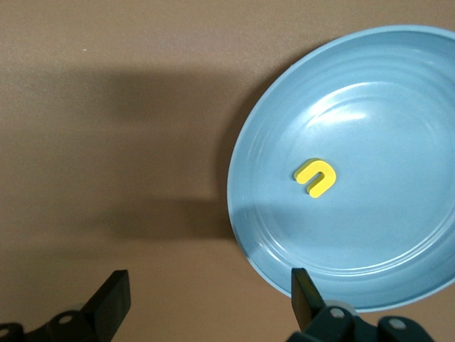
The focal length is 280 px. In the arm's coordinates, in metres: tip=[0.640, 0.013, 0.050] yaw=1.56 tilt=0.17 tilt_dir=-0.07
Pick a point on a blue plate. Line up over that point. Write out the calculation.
Blue plate: pixel (365, 105)
Where the gripper would land: (215, 230)
Gap right in the image ≈ 0.103 m
Gap up in the image ≈ 0.094 m
Image right, in the arm's axes = (cos(yaw), sin(yaw)) = (cos(1.56), sin(1.56)) = (0.011, 1.000)
Image up, in the arm's axes = (-sin(yaw), cos(yaw)) = (-1.000, 0.011)
Move = gap right × image right + gap up × image up = 0.103 × (0.011, 1.000) + 0.094 × (-1.000, 0.011) = (-0.093, 0.104) m
Target = tip + move = (0.640, 0.013) + (-0.093, 0.104) = (0.547, 0.117) m
Distance to move = √((-0.093)² + 0.104²) = 0.140 m
Lined up before the move (within 0.02 m)? 0.140 ≥ 0.02, so no
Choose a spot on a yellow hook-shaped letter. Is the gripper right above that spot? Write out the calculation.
Yellow hook-shaped letter: pixel (315, 167)
Where the gripper would land: (215, 230)
Gap right in the image ≈ 0.070 m
Gap up in the image ≈ 0.054 m
Image right, in the arm's axes = (cos(yaw), sin(yaw)) = (cos(1.56), sin(1.56)) = (0.011, 1.000)
Image up, in the arm's axes = (-sin(yaw), cos(yaw)) = (-1.000, 0.011)
Move = gap right × image right + gap up × image up = 0.070 × (0.011, 1.000) + 0.054 × (-1.000, 0.011) = (-0.053, 0.071) m
Target = tip + move = (0.640, 0.013) + (-0.053, 0.071) = (0.587, 0.084) m
Distance to move = √((-0.053)² + 0.071²) = 0.089 m
Lined up (within 0.02 m)? 0.089 ≥ 0.02, so no
